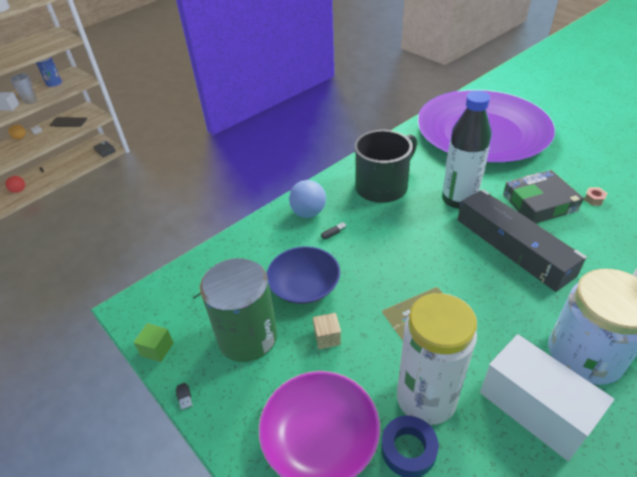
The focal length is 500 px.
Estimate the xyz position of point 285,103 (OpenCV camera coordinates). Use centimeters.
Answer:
(-17.7, -71.5, 266.8)

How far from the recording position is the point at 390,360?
592 millimetres

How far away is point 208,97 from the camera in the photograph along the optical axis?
2.354 metres

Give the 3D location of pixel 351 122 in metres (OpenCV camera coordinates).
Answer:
(0.166, -0.577, 2.503)

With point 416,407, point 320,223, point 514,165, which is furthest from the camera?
point 514,165

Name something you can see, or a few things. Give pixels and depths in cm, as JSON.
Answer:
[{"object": "can", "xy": [240, 309], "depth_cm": 52.6}, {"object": "jar", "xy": [598, 327], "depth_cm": 50.1}, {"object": "USB stick", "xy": [183, 396], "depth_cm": 56.3}, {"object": "bowl", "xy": [304, 274], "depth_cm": 68.9}]

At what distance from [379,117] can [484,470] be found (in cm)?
219.5

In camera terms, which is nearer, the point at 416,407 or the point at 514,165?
the point at 416,407

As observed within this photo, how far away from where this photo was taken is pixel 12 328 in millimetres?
1699

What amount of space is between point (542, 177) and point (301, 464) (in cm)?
55.5

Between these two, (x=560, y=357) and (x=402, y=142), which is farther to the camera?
(x=402, y=142)

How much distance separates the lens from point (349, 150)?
2.335 m

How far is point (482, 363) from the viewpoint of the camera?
1.913 ft

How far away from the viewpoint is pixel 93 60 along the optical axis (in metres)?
2.092

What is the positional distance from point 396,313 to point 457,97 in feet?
1.724

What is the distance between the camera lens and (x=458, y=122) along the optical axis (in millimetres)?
696

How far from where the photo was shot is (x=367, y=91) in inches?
106.83

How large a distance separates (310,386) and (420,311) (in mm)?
173
